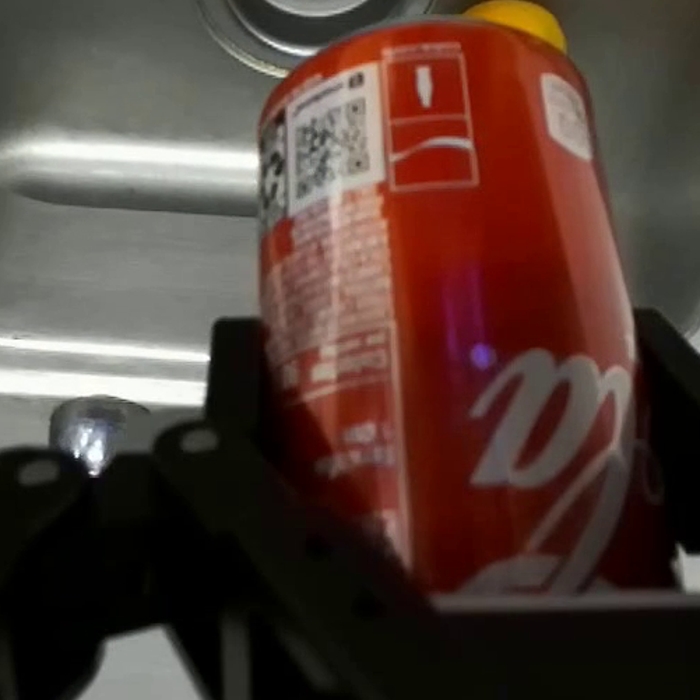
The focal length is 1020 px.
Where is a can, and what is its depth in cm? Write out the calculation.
Location: (447, 229)
Opposite edges: (266, 346), (624, 287)
Size in the image = √((624 - 266)² + (346 - 287)²) = 363 px
True size ≈ 5.1 cm
Depth = focal length × true size / size in the image = 1020 × 5.1 / 363 = 14.3 cm
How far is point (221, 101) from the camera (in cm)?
51.1
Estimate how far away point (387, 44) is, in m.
0.15
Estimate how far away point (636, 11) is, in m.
0.46
